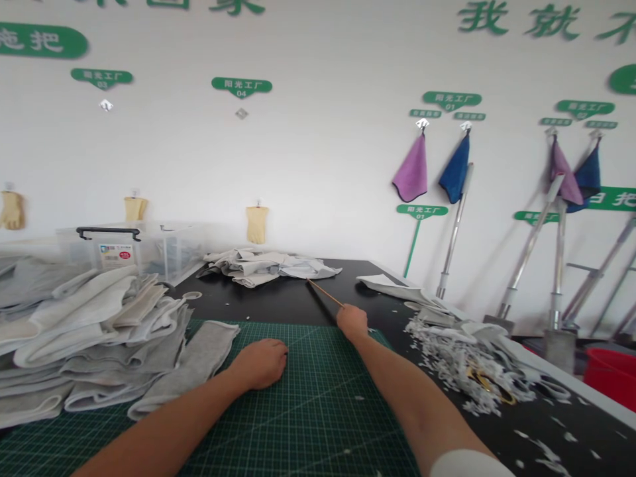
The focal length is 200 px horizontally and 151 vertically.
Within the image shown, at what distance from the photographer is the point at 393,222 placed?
4.671 ft

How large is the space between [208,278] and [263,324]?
53.7 centimetres

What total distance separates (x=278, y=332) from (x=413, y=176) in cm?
128.8

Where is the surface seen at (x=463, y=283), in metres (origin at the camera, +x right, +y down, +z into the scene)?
(1.038, 0.439, 1.711)

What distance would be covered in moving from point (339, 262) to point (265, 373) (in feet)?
3.210

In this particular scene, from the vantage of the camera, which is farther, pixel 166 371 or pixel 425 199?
pixel 425 199

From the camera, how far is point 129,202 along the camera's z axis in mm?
1122

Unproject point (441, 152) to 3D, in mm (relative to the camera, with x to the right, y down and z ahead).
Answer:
(684, -652, 1296)

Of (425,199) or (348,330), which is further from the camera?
(425,199)

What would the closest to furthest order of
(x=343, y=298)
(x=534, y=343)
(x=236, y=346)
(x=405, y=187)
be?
(x=236, y=346), (x=343, y=298), (x=405, y=187), (x=534, y=343)

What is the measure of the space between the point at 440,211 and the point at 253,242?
1.236 meters

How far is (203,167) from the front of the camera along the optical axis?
1.086m

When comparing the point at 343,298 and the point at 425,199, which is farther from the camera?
the point at 425,199

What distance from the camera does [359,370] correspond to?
17.04 inches

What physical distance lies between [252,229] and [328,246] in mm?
514

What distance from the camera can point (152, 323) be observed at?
355 millimetres

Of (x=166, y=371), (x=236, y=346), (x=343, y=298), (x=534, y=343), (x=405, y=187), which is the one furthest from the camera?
(x=534, y=343)

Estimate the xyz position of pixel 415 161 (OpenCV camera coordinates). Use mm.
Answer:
(542, -587, 1286)

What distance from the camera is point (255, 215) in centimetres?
123.5

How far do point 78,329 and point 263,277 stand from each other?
0.582m

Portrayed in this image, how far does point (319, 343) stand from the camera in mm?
495

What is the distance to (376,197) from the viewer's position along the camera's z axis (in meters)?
1.346

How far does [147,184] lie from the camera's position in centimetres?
107.7
